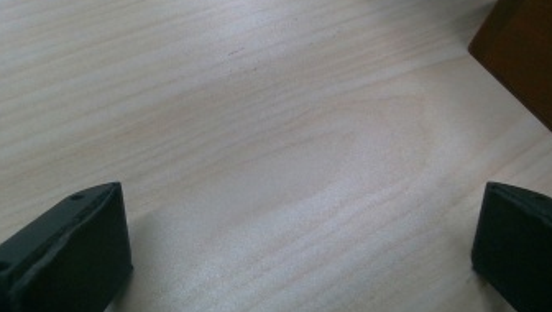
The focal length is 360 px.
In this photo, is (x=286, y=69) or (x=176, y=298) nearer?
(x=176, y=298)

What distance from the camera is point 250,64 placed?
0.131 metres

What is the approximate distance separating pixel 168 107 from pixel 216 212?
0.138 ft

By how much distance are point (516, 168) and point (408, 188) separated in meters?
0.036

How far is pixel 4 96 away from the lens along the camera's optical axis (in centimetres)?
12.2

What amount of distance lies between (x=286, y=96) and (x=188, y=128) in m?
0.035

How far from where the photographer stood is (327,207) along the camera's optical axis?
105 mm

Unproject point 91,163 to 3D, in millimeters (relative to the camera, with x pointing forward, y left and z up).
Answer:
(110, 58, -2)

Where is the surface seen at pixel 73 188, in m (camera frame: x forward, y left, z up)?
(0.106, 0.062, -0.010)

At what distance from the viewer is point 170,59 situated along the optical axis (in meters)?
0.132

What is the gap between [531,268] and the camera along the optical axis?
0.072 m

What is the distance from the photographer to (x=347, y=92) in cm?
12.6

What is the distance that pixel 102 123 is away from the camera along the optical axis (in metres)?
0.117

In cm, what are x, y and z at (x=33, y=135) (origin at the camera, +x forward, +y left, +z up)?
(11.5, 8.0, 0.7)

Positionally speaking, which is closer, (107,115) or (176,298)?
(176,298)

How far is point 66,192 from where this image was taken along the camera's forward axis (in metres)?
0.105

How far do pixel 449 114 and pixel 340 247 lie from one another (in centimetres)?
6.1

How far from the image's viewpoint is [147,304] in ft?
0.296

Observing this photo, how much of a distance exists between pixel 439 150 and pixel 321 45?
0.057m

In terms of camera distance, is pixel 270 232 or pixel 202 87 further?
pixel 202 87

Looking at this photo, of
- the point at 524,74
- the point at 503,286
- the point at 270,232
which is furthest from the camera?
the point at 524,74

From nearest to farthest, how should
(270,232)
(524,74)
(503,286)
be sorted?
(503,286), (270,232), (524,74)

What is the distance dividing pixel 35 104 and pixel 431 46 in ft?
0.473
